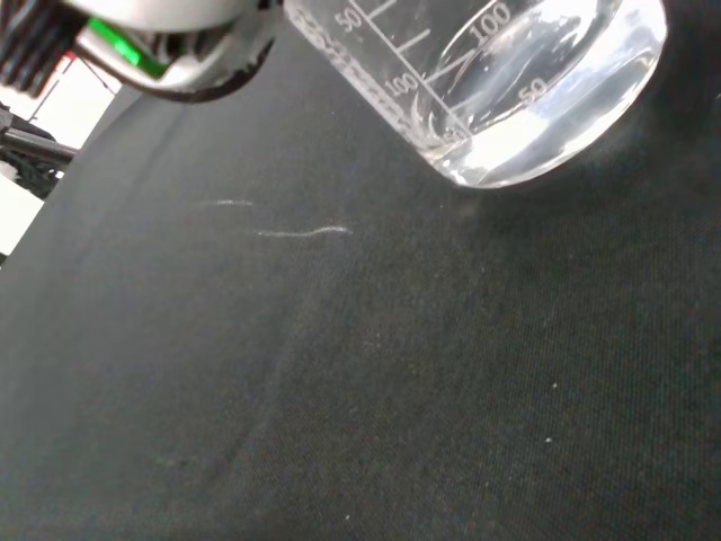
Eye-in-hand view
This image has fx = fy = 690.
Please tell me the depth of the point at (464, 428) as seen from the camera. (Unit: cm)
13.2 cm
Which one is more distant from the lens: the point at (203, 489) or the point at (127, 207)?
the point at (127, 207)
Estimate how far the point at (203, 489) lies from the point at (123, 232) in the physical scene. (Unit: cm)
24.2 cm
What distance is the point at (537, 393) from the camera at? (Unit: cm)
12.5 cm
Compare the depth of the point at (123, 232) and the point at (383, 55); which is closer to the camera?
the point at (383, 55)
